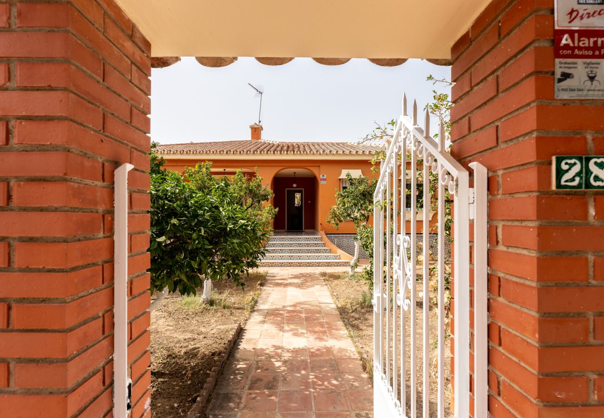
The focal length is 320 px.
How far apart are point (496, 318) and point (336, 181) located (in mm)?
13088

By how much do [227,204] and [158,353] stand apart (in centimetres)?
228

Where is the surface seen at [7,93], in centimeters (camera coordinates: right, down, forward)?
(-92, -36, 102)

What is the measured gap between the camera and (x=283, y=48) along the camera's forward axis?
1733 mm

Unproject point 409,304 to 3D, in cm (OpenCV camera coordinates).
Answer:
(56, 50, 170)

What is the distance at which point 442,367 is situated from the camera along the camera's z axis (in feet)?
4.66

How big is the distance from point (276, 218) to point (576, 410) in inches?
658

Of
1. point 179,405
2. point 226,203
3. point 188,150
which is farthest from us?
point 188,150

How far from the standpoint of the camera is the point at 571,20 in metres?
1.00

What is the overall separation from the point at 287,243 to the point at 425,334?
11.2m

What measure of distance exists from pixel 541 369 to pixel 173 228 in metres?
3.13

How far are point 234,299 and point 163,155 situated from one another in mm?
9567

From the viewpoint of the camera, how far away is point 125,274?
129cm

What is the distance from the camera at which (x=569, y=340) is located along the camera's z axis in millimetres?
981

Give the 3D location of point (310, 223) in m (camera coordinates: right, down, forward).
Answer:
(0.47, 0.79, 17.59)

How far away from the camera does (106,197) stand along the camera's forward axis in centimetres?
124

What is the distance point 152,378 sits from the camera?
3570 millimetres

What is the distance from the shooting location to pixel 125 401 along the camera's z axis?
1272 millimetres

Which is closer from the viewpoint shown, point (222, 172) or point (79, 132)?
point (79, 132)

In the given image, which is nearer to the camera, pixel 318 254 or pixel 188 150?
pixel 318 254

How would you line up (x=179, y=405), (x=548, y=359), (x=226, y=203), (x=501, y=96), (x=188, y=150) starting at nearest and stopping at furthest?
(x=548, y=359), (x=501, y=96), (x=179, y=405), (x=226, y=203), (x=188, y=150)

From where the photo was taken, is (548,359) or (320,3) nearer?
(548,359)

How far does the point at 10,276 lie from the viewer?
1.00 m
